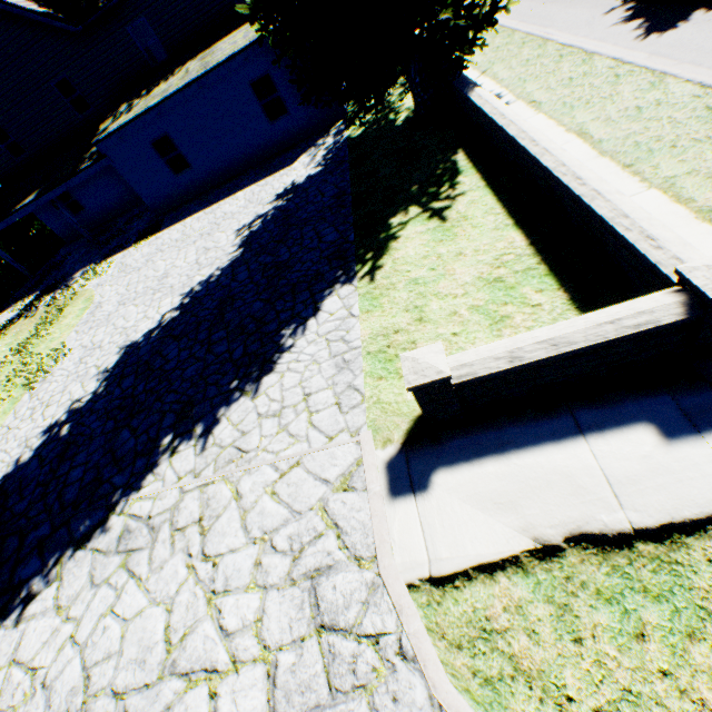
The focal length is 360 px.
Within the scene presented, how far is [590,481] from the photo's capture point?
3.09m

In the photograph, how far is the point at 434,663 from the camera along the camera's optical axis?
275 cm

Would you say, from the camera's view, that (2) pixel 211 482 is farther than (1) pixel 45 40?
No

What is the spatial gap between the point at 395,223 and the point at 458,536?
20.2 ft

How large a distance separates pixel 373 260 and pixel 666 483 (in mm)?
5417

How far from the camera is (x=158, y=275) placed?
11.6 metres

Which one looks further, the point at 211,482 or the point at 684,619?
the point at 211,482

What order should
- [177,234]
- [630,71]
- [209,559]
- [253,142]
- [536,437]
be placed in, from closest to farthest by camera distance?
[536,437]
[209,559]
[630,71]
[177,234]
[253,142]

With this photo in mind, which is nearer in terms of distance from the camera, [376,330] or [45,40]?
[376,330]

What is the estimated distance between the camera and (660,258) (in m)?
3.38

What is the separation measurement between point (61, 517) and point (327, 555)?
509 cm

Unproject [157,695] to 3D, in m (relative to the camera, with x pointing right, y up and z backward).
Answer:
(-1.94, -3.31, -3.47)

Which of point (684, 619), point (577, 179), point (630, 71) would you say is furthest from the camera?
point (630, 71)

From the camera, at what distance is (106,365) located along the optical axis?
8.89 meters

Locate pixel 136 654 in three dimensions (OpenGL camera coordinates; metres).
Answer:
(-2.34, -3.19, -3.80)

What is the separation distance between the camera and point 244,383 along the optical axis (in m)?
6.14

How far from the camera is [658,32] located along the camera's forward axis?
26.5 ft

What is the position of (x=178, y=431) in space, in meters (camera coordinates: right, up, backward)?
(-3.01, -1.28, -6.05)

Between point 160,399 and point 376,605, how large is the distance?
559cm

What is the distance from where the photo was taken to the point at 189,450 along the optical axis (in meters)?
5.62

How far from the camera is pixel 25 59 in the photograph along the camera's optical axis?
1677 centimetres

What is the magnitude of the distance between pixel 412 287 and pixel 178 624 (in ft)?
17.5

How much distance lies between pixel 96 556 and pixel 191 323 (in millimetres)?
4981
